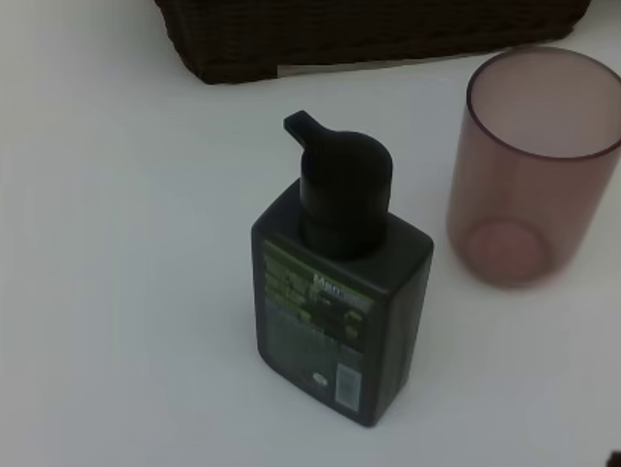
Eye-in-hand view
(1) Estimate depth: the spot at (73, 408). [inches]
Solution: approx. 15.9 in
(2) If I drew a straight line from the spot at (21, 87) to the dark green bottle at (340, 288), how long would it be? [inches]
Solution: approx. 11.7 in
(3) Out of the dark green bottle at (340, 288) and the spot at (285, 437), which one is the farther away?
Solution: the spot at (285, 437)
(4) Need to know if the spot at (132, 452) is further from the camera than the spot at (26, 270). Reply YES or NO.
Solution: NO
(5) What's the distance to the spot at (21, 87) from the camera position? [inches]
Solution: approx. 21.2 in
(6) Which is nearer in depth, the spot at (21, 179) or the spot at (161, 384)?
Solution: the spot at (161, 384)
